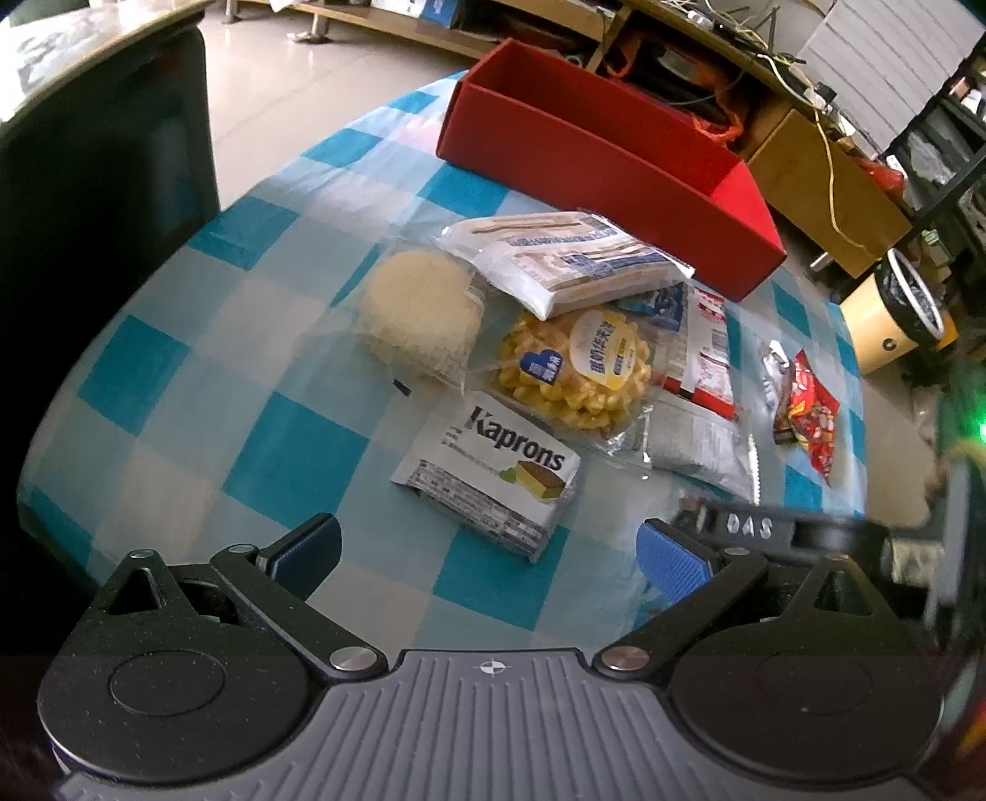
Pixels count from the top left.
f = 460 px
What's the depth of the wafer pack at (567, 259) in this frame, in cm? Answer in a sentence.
In camera coordinates, the wafer pack at (567, 259) has a depth of 23.3 centimeters.
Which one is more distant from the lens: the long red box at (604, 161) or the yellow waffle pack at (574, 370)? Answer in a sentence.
Of the long red box at (604, 161) and the yellow waffle pack at (574, 370), the camera is farther from the long red box.
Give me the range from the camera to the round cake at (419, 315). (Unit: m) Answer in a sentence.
The camera sees the round cake at (419, 315) at a depth of 0.198 meters.
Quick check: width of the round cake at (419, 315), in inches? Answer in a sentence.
The round cake at (419, 315) measures 2.2 inches across.
